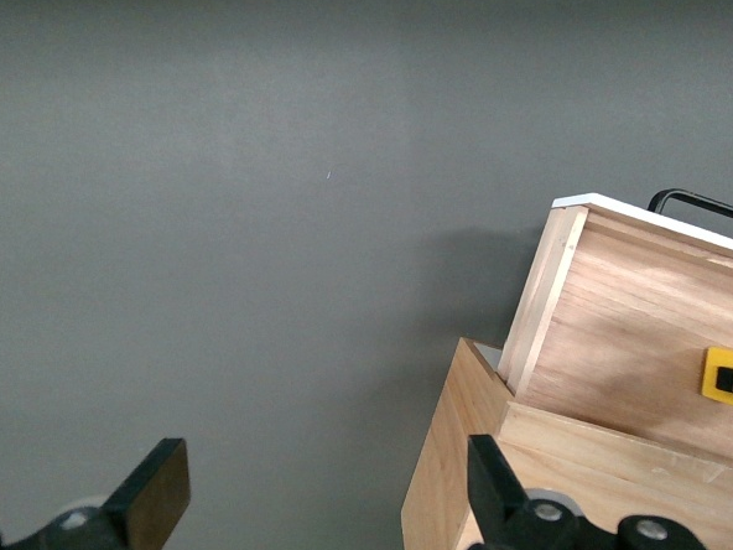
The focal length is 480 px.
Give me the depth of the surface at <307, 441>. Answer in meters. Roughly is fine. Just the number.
0.62
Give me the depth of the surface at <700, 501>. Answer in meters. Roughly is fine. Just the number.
0.40
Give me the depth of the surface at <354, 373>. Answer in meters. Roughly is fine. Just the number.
0.61
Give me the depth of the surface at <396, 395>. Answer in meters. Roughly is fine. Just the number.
0.61
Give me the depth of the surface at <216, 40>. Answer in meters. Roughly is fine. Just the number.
0.55
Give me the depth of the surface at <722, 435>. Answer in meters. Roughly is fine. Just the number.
0.50
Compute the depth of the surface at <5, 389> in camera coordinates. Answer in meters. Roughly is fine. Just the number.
0.61
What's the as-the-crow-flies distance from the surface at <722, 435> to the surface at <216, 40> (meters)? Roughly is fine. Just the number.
0.70
